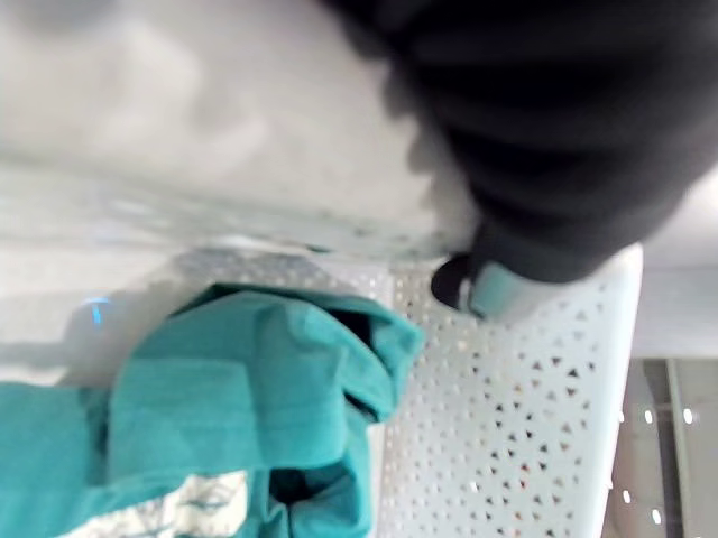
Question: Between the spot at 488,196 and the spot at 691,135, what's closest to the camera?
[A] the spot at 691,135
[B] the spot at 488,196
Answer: A

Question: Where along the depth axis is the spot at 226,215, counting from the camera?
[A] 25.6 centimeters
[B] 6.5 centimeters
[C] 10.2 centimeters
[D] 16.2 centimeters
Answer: B

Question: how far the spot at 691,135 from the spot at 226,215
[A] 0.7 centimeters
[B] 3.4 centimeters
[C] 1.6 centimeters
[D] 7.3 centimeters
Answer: D

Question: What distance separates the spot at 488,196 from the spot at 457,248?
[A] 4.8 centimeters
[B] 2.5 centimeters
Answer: B

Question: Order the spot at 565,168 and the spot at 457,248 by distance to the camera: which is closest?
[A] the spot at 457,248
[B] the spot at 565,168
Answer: B

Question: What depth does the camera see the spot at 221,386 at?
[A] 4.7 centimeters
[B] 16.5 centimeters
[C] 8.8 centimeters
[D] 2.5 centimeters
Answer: C

